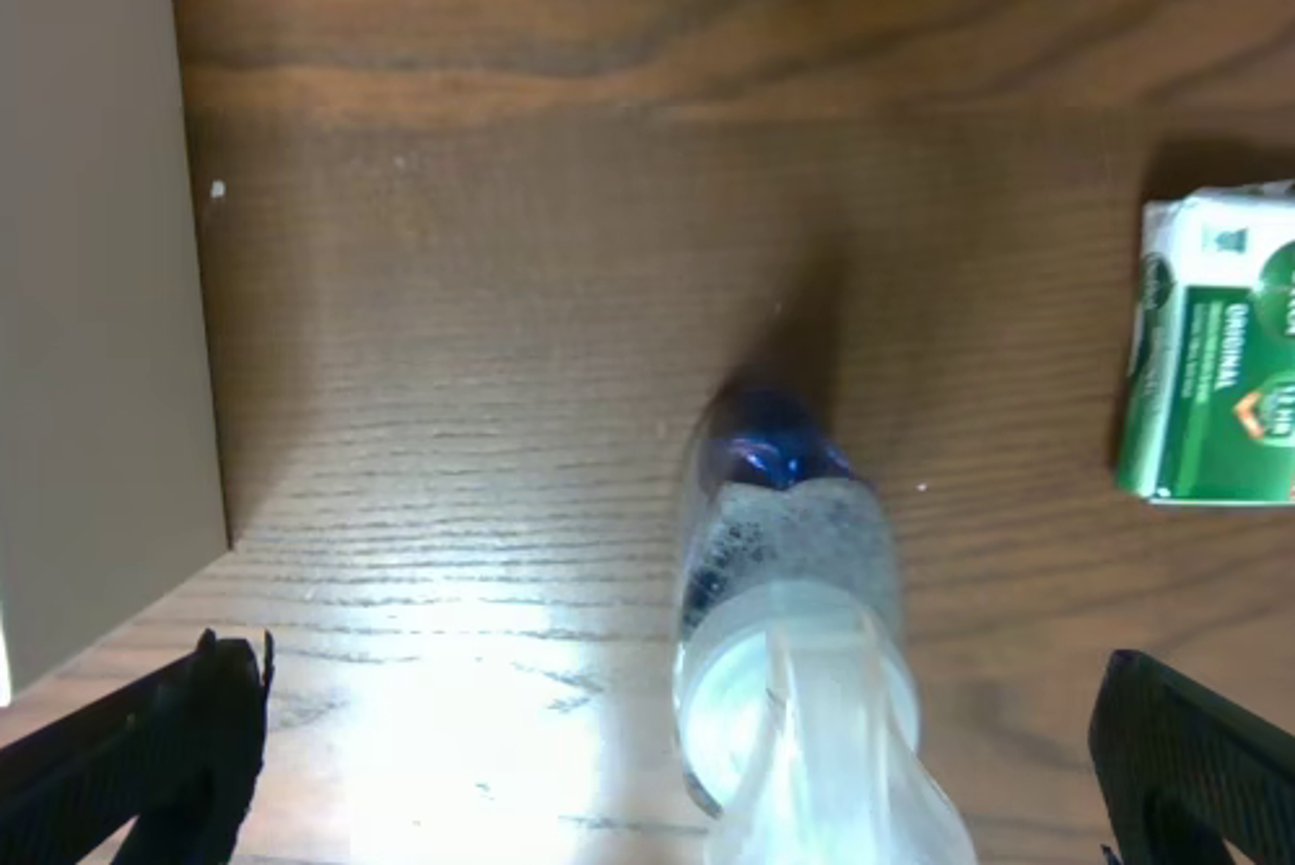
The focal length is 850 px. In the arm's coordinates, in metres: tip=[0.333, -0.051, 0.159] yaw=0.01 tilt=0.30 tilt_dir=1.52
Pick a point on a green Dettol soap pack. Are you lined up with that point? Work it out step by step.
Green Dettol soap pack: at (1257, 253)
Where the gripper would land: (667, 447)
Offset right in the picture ≈ 0.158 m
Offset up in the picture ≈ 0.059 m
Picture right, in the arm's axes = (cos(yaw), sin(yaw)) = (cos(0.01), sin(0.01)) = (1.000, 0.010)
Picture up, in the arm's axes = (-sin(yaw), cos(yaw)) = (-0.010, 1.000)
Move = offset right · picture right + offset up · picture up = 0.158 · (1.000, 0.010) + 0.059 · (-0.010, 1.000) = (0.157, 0.061) m
Goal = tip + move = (0.333, -0.051) + (0.157, 0.061) = (0.490, 0.010) m
Length of the move = √(0.157² + 0.061²) = 0.168 m
Lined up (within 0.02 m)? 0.168 ≥ 0.02, so no
